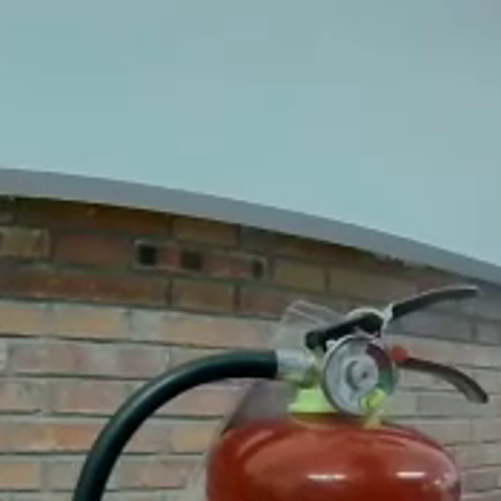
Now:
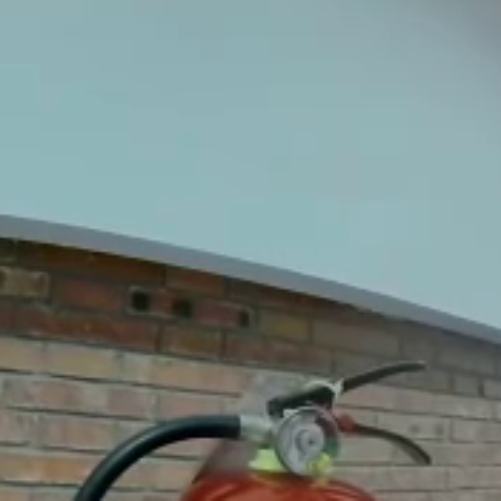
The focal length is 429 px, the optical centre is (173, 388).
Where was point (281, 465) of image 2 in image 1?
[329, 404]
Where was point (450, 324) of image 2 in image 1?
[472, 270]
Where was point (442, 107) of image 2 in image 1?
[453, 44]
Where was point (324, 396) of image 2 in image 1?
[372, 324]
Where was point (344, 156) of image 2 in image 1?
[355, 93]
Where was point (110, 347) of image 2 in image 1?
[118, 305]
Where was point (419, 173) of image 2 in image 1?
[433, 111]
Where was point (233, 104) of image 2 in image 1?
[234, 42]
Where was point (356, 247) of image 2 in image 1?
[372, 189]
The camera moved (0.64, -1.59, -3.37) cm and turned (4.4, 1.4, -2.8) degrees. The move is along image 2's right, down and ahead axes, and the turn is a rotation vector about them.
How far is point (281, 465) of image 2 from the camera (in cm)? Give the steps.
Match in image 1: (329, 404)
Lens distortion: small
Corrected for the turn = (329, 404) rotated by (-4.4, -1.4, 2.8) degrees = (316, 444)
Disparity in x = 316 - 281 = 35 px
Pixels from centre = 316 - 173 = 143 px
Depth = (focal length * move right - pixels from centre * move ahead) / disparity = (429 * 0.64 - 143 * (-3.37)) / 35 = (274.56 - (-481.91)) / 35 = 756.47 / 35 = 21.6 cm
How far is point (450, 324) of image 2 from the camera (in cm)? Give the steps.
Match in image 1: (472, 270)
Lens distortion: too large to triangulate
Depth by eye ~ 81.5 cm
